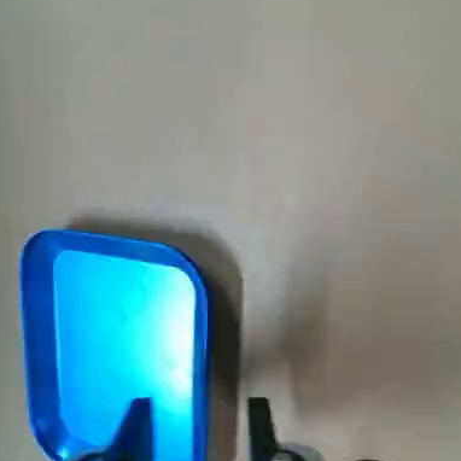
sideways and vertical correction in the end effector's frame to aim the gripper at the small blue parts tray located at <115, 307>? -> Shift 35mm left and 31mm up.
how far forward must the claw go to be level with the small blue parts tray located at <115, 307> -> That'd be 29mm.
